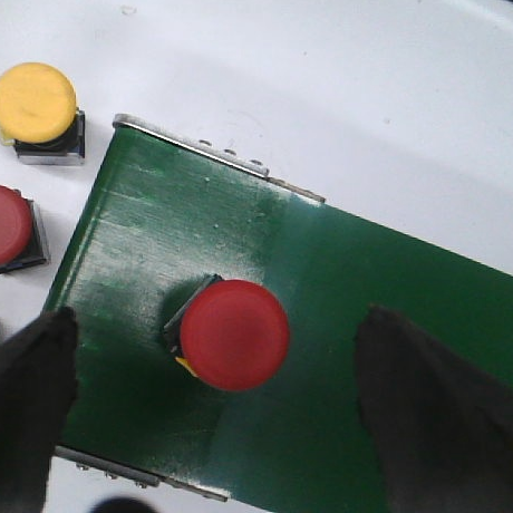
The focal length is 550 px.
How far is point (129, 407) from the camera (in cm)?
25.1
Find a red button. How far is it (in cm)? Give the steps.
Location: (234, 335)
Edge pixels: (195, 376), (271, 292)
Size in the image = sqrt((271 - 195)^2 + (376 - 292)^2) = 113 px
True size: about 3.9 cm
Distance from the camera = focal length * true size / size in the image = 550 * 3.9 / 113 = 19.0 cm
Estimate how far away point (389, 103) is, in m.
0.365
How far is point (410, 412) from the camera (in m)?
0.093
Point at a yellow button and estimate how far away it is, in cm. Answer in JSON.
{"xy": [35, 100], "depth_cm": 25.5}
